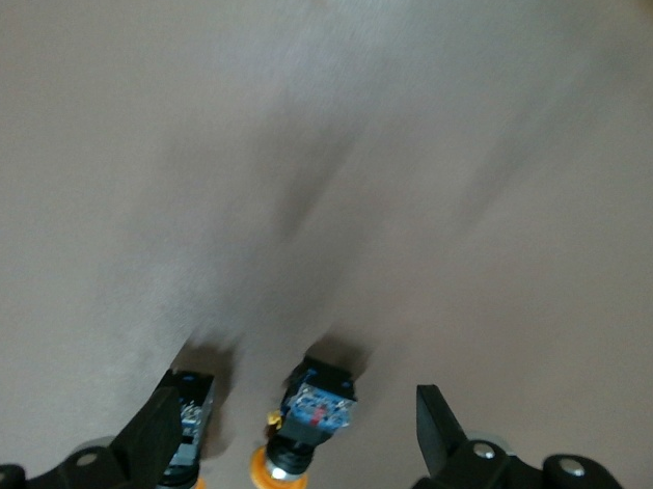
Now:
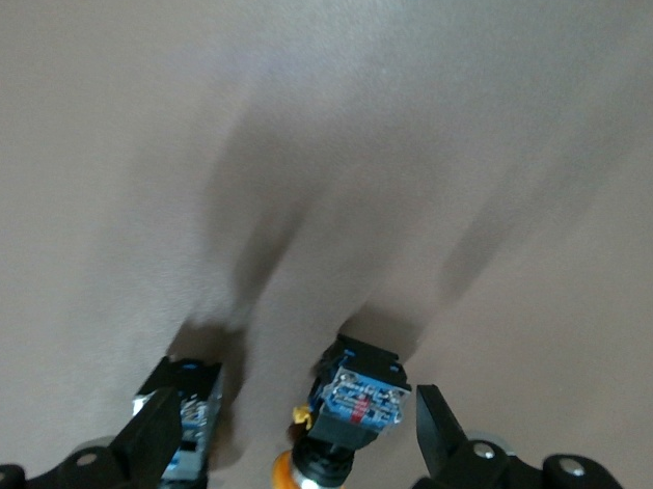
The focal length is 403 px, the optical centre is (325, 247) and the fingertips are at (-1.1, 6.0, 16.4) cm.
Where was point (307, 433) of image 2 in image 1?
[277, 432]
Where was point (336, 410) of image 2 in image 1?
[299, 415]
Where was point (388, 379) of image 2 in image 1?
[340, 392]
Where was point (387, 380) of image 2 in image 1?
[340, 393]
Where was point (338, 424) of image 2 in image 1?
[301, 426]
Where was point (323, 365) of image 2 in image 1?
[292, 380]
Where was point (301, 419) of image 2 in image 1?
[273, 421]
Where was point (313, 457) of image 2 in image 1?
[281, 450]
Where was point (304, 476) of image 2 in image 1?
[275, 465]
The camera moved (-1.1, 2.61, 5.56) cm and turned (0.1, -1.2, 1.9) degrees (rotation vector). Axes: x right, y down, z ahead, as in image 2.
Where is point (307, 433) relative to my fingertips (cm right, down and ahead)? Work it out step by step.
Match in image 1: (277, 432)
Lens distortion: small
Without the rotation = (277, 432) rotated by (-0.1, 1.2, -1.9) degrees = (292, 434)
Disparity in x = 292 - 307 = -15 px
Pixels from centre = 292 - 325 = -33 px
Depth = (focal length * move right - pixels from centre * move ahead) / disparity = (403 * (-1.1) - (-33) * 5.56) / (-15) = (-443.3 - (-183.48)) / (-15) = -259.82 / (-15) = 17.3 cm
Right of the camera = (x - centre x) * depth / focal length = (307 - 325) * 17.3 / 403 = -0.8 cm
Down from the camera = (y - centre y) * depth / focal length = (433 - 247) * 17.3 / 403 = 8.0 cm
Offset = (right, down, depth) - fingertips = (-0.8, 8.0, 17.3) - (-1.1, 6.0, 16.4) = (0.3, 2.0, 0.9) cm
Between the fingers? no
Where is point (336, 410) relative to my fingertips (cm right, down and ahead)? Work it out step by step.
Match in image 1: (299, 415)
Lens distortion: small
Without the rotation = (299, 415) rotated by (-0.1, 1.2, -1.9) degrees = (313, 416)
Disparity in x = 313 - 336 = -23 px
Pixels from centre = 313 - 325 = -12 px
Depth = (focal length * move right - pixels from centre * move ahead) / disparity = (403 * (-1.1) - (-12) * 5.56) / (-23) = (-443.3 - (-66.72)) / (-23) = -376.58 / (-23) = 16.4 cm
Right of the camera = (x - centre x) * depth / focal length = (336 - 325) * 16.4 / 403 = 0.4 cm
Down from the camera = (y - centre y) * depth / focal length = (410 - 247) * 16.4 / 403 = 6.6 cm
Offset = (right, down, depth) - fingertips = (0.4, 6.6, 16.4) - (-1.1, 6.0, 16.4) = (1.5, 0.6, 0.0) cm
Between the fingers? yes
